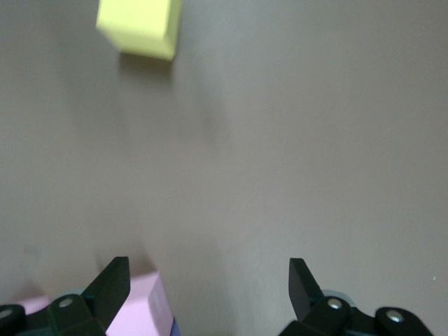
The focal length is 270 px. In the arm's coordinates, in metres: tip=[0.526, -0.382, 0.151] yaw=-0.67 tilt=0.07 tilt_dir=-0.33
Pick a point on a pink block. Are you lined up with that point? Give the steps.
Pink block: at (145, 315)
Going straight down, the gripper lands at: (209, 215)
Gap right in the picture ≈ -0.065 m
Gap up in the picture ≈ -0.084 m
Picture right, in the arm's axes = (cos(yaw), sin(yaw)) = (cos(-0.67), sin(-0.67)) = (0.784, -0.621)
Picture up, in the arm's axes = (-sin(yaw), cos(yaw)) = (0.621, 0.784)
Move = gap right · picture right + gap up · picture up = -0.065 · (0.784, -0.621) + (-0.084) · (0.621, 0.784) = (-0.103, -0.025) m
Goal = tip + move = (0.526, -0.382) + (-0.103, -0.025) = (0.423, -0.407) m
Length of the move = √((-0.103)² + (-0.025)²) = 0.106 m
Lined up (within 0.02 m)? 0.106 ≥ 0.02, so no
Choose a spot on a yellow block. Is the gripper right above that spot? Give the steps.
Yellow block: at (142, 27)
Going straight down, the gripper lands at: (209, 215)
Gap right in the picture ≈ -0.055 m
Gap up in the picture ≈ 0.187 m
Picture right, in the arm's axes = (cos(yaw), sin(yaw)) = (cos(-0.67), sin(-0.67)) = (0.784, -0.621)
Picture up, in the arm's axes = (-sin(yaw), cos(yaw)) = (0.621, 0.784)
Move = gap right · picture right + gap up · picture up = -0.055 · (0.784, -0.621) + 0.187 · (0.621, 0.784) = (0.073, 0.181) m
Goal = tip + move = (0.526, -0.382) + (0.073, 0.181) = (0.599, -0.201) m
Length of the move = √(0.073² + 0.181²) = 0.195 m
Lined up (within 0.02 m)? 0.195 ≥ 0.02, so no
